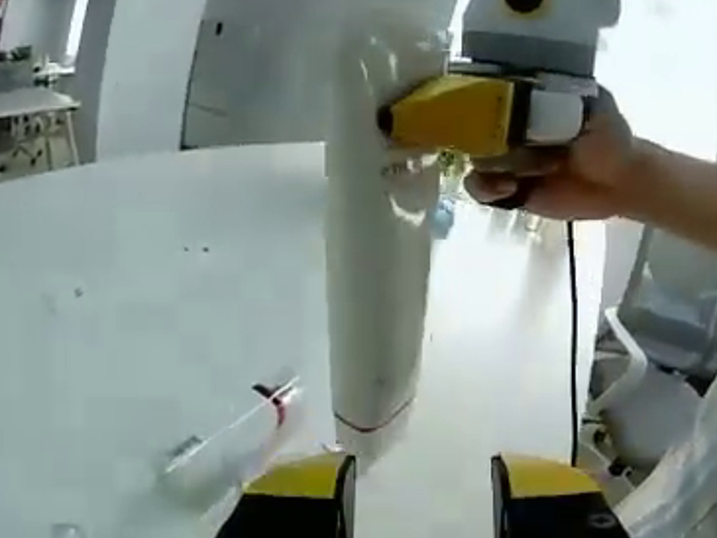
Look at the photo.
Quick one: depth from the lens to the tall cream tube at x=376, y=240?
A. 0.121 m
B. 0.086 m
A
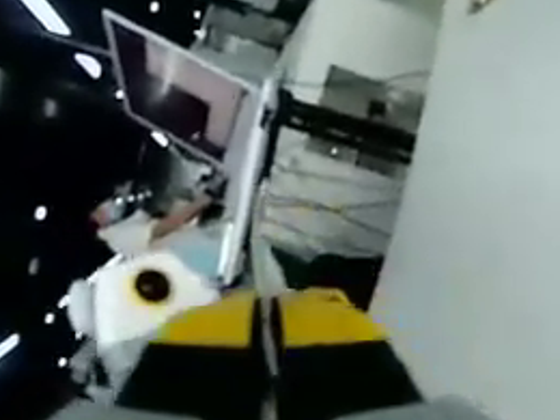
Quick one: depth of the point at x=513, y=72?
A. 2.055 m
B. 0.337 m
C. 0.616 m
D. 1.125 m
B
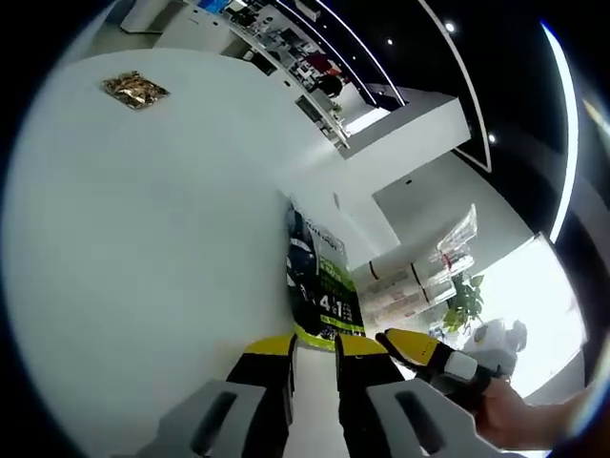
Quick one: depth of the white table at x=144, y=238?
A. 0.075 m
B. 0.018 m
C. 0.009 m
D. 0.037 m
A
